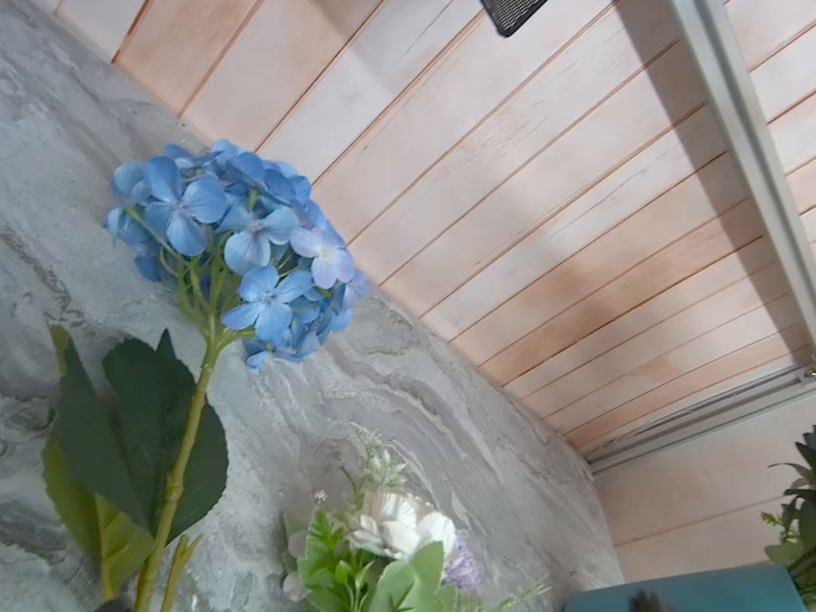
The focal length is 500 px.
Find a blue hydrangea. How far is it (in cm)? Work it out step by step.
Position in the image: (217, 218)
Edges: (148, 160), (340, 329)
Size in the image = √((340 − 148)² + (329 − 160)²) = 256 px
Real size ≈ 14.5 cm
Depth = focal length × real size / size in the image = 500 × 14.5 / 256 = 28.3 cm
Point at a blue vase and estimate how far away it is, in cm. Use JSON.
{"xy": [743, 605], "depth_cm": 44.8}
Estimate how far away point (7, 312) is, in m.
0.264
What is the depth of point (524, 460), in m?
0.667
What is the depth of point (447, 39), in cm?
44.7
